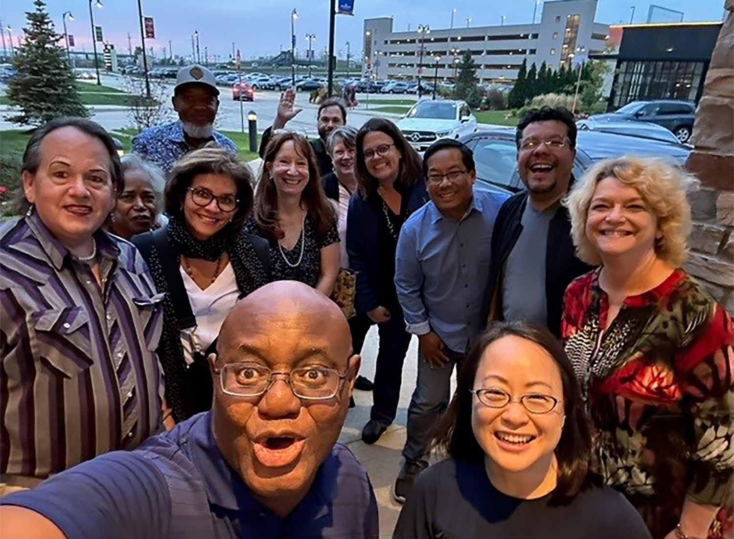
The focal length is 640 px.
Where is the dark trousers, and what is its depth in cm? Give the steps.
Pixel: (389, 367)
Endpoints: (381, 423), (398, 308)
Apparent span = sqrt((398 - 381)^2 + (423 - 308)^2) = 116 px
Real span ≈ 58.8 cm
Distance = focal length * real span / apparent span = 640 * 58.8 / 116 = 324.4 cm
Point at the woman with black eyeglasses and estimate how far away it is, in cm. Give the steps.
Pixel: (377, 252)
Endpoints: (377, 439), (381, 118)
Apparent span = sqrt((381 - 377)^2 + (439 - 118)^2) = 321 px
Real span ≈ 155.1 cm
Distance = focal length * real span / apparent span = 640 * 155.1 / 321 = 309.2 cm
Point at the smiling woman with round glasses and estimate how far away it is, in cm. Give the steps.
Pixel: (201, 268)
Endpoints: (181, 419), (217, 149)
Apparent span = sqrt((217 - 181)^2 + (419 - 149)^2) = 272 px
Real span ≈ 98.1 cm
Distance = focal length * real span / apparent span = 640 * 98.1 / 272 = 230.8 cm
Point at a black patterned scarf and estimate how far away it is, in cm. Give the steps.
Pixel: (215, 249)
Endpoints: (168, 225), (267, 278)
Apparent span = sqrt((267 - 168)^2 + (278 - 225)^2) = 112 px
Real span ≈ 41.3 cm
Distance = focal length * real span / apparent span = 640 * 41.3 / 112 = 236.0 cm
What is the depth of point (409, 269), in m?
2.772
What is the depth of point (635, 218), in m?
1.910
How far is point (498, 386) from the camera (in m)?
1.677
